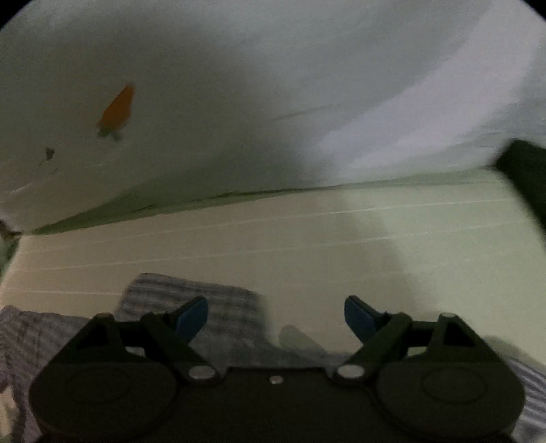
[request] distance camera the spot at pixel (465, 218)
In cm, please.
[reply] 25.4 cm
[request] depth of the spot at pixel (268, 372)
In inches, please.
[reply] 2.2 in
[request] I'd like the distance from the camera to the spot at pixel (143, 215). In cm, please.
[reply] 32.4 cm
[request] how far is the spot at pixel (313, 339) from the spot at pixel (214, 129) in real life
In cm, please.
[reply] 21.3 cm
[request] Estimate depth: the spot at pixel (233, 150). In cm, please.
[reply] 25.2 cm
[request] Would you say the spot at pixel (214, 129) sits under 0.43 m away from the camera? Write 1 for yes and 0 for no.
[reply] 1
